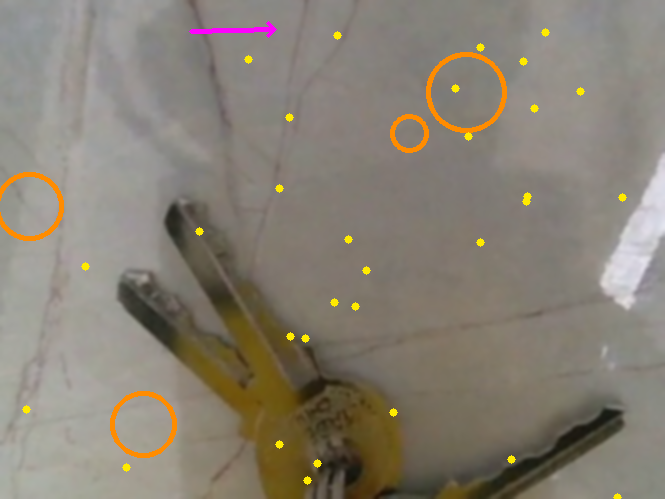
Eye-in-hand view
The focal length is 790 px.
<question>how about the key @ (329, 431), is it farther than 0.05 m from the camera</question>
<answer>yes</answer>
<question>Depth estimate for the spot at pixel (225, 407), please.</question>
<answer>0.091 m</answer>
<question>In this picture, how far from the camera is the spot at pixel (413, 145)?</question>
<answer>0.081 m</answer>
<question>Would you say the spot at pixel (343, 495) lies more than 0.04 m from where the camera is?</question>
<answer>yes</answer>
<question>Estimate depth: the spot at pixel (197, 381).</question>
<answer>0.090 m</answer>
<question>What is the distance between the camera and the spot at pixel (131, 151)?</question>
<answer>0.082 m</answer>
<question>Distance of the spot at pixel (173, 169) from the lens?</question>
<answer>0.083 m</answer>
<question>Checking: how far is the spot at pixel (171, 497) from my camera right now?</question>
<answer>0.096 m</answer>
